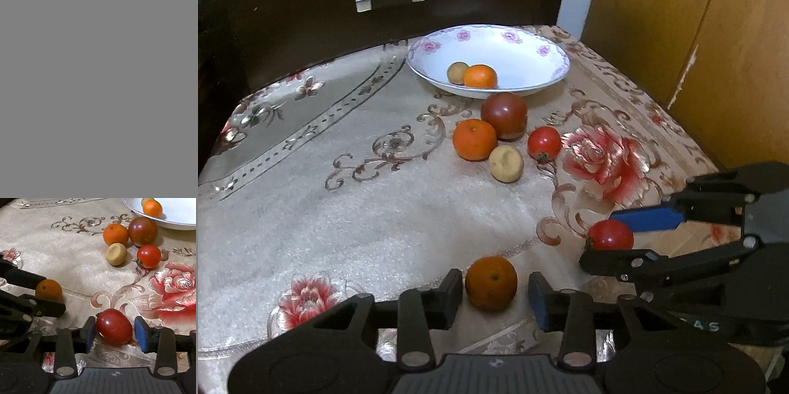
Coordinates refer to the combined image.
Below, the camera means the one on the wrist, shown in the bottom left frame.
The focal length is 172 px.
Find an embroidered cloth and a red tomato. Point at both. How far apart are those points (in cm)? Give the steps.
Embroidered cloth: pixel (60, 255), depth ≈ 23.7 cm
Red tomato: pixel (114, 327), depth ≈ 13.2 cm
Difference in the image plane ≈ 10.7 cm
Depth difference = 23.7 − 13.2 = 10.5 cm
Straight-line distance = √(difference in the image plane² + depth difference²) = √(10.7² + 10.5²) = 15.0 cm
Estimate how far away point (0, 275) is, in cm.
15.3
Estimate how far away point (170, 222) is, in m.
0.211
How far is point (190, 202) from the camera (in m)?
0.296
